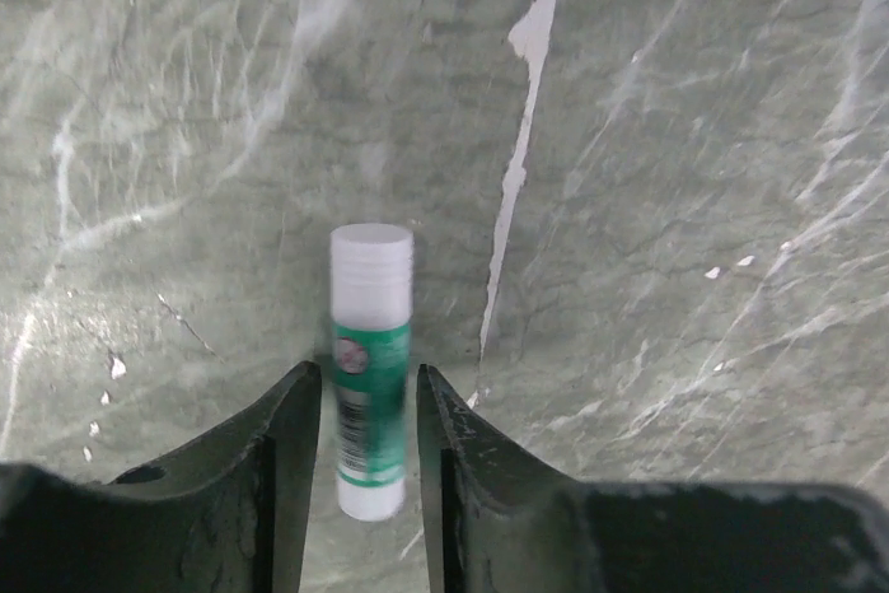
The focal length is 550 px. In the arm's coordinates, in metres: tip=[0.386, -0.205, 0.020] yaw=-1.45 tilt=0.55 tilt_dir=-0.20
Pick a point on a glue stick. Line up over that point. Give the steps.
Glue stick: at (368, 247)
Spot straight below the gripper: (369, 373)
Offset right in the picture ≈ -0.001 m
Offset up in the picture ≈ 0.037 m
Picture right, in the arm's axes = (cos(yaw), sin(yaw)) = (cos(-1.45), sin(-1.45)) = (0.121, -0.993)
Picture up, in the arm's axes = (-sin(yaw), cos(yaw)) = (0.993, 0.121)
Move = offset right · picture right + offset up · picture up = -0.001 · (0.121, -0.993) + 0.037 · (0.993, 0.121) = (0.037, 0.005) m
Target = tip + move = (0.386, -0.205) + (0.037, 0.005) = (0.423, -0.200) m
Length of the move = √(0.037² + 0.005²) = 0.037 m
Lined up before moving (within 0.02 m)? 0.037 ≥ 0.02, so no
